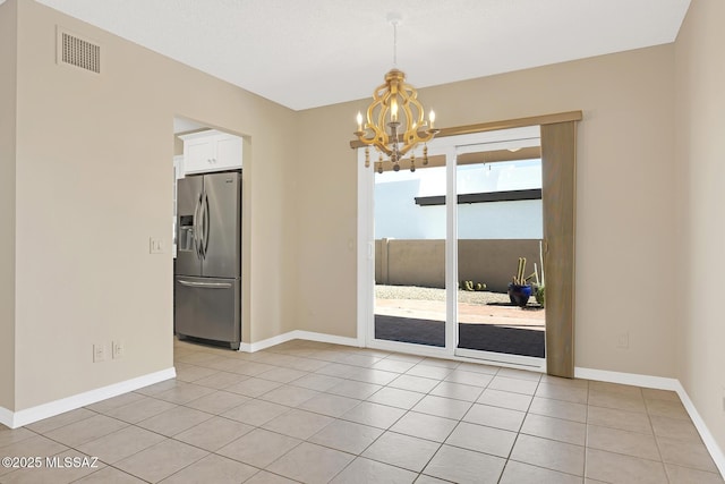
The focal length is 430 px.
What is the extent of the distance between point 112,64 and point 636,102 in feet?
13.0

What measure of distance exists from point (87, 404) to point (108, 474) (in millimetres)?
1078

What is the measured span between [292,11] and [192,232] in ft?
8.92

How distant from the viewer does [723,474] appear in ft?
6.72

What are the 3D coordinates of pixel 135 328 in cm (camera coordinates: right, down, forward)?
(-174, 66, 326)

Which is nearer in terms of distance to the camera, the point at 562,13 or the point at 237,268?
the point at 562,13

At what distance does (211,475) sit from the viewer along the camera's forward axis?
2.05 metres

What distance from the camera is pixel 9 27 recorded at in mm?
2635

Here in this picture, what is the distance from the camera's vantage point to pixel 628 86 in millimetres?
3346

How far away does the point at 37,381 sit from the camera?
2.67 meters

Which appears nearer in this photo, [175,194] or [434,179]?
[434,179]

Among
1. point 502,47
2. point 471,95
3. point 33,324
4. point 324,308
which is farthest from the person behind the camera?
point 324,308

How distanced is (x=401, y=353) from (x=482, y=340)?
84 cm

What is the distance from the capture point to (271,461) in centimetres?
219

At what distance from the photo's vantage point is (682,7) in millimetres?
2719

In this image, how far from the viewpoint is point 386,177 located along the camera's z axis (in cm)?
452

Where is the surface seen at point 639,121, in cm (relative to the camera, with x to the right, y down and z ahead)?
(215, -93, 331)

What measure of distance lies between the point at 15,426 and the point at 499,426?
2.92 m

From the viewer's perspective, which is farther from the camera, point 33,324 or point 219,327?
point 219,327

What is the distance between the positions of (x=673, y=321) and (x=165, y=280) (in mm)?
3981

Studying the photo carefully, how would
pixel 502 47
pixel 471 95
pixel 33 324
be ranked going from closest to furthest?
pixel 33 324
pixel 502 47
pixel 471 95

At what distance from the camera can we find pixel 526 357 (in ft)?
12.5

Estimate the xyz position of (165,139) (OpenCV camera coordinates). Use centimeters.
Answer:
(-161, -84, 349)
